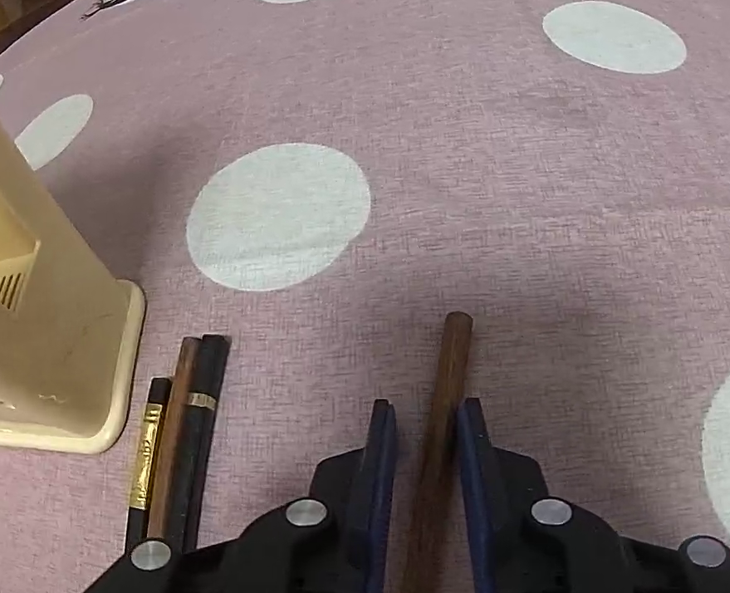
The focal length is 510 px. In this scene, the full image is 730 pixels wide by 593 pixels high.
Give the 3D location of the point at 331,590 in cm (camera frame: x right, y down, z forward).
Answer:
(-0.6, 4.2, 6.5)

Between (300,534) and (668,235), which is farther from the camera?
(668,235)

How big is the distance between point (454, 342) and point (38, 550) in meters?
0.156

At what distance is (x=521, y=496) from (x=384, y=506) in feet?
0.081

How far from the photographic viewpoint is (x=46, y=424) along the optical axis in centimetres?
13.3

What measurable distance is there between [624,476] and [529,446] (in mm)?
27

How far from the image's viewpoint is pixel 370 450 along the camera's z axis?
0.329 ft

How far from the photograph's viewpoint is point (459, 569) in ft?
0.364

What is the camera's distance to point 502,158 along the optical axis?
17.3 cm

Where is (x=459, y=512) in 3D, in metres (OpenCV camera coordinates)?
(0.023, 0.054, 0.118)

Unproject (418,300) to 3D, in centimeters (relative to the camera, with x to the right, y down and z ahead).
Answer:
(1.6, 0.1, 15.1)

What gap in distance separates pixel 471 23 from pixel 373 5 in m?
0.061

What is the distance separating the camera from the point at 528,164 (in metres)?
0.169

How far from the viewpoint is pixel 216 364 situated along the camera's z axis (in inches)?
5.85

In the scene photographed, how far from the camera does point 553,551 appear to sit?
68mm

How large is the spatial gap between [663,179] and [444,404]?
0.367 ft

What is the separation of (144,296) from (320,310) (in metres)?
0.068

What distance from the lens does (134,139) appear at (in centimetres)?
22.7

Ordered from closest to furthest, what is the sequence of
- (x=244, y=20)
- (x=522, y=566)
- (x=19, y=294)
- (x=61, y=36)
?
(x=522, y=566), (x=19, y=294), (x=244, y=20), (x=61, y=36)

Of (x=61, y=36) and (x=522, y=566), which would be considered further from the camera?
(x=61, y=36)

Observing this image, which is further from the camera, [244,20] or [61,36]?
[61,36]

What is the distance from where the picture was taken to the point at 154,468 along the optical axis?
0.441 ft

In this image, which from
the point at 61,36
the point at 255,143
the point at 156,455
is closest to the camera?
the point at 156,455
